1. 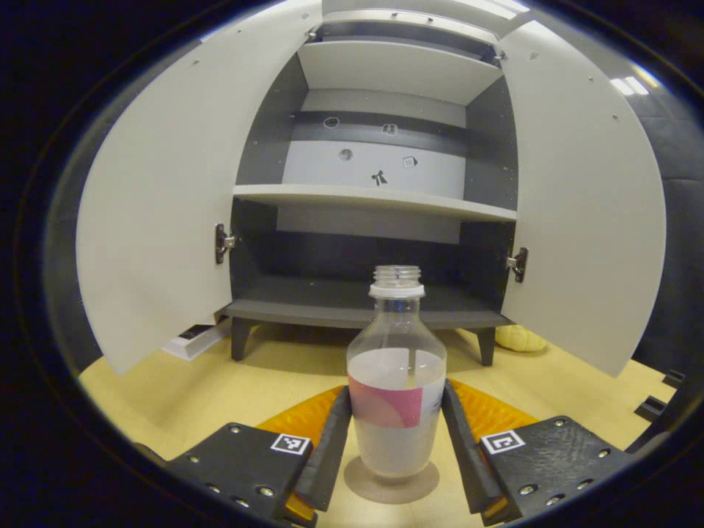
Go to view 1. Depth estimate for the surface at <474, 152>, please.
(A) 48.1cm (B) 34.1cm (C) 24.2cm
(A) 48.1cm
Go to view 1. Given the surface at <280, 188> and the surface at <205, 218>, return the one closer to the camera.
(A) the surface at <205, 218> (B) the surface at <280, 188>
(A) the surface at <205, 218>
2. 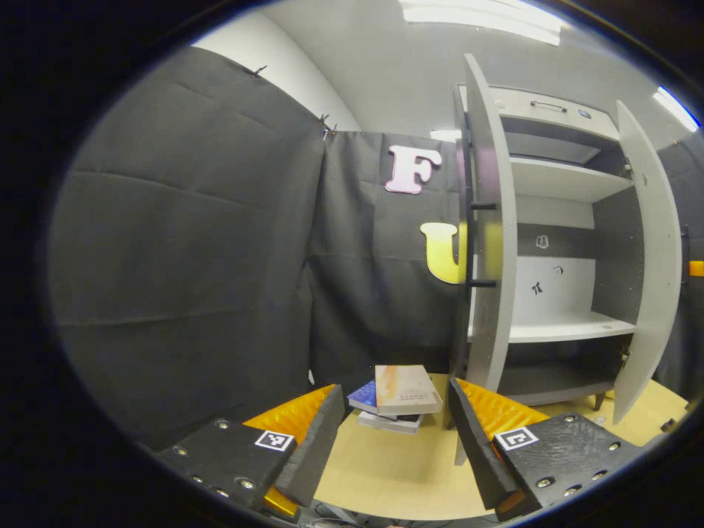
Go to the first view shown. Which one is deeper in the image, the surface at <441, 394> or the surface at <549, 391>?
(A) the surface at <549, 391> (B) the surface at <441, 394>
(A) the surface at <549, 391>
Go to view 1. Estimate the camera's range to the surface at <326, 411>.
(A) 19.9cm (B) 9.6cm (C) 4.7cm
(B) 9.6cm
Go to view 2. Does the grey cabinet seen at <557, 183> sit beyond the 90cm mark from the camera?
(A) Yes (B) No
(B) No
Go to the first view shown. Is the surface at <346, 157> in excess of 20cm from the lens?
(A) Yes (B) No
(A) Yes
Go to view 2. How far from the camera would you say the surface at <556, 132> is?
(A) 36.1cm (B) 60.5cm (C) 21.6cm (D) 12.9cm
(A) 36.1cm
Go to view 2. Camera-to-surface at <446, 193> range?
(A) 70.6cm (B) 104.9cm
(B) 104.9cm
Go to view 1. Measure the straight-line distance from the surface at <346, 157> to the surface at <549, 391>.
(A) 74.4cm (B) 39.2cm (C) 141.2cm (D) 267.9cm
(A) 74.4cm
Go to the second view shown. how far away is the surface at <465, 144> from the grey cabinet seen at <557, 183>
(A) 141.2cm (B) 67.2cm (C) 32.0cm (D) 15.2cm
(C) 32.0cm
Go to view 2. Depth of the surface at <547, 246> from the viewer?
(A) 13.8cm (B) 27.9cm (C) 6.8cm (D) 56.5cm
(D) 56.5cm
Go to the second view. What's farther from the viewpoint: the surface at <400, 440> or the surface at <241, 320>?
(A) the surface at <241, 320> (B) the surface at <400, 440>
(A) the surface at <241, 320>
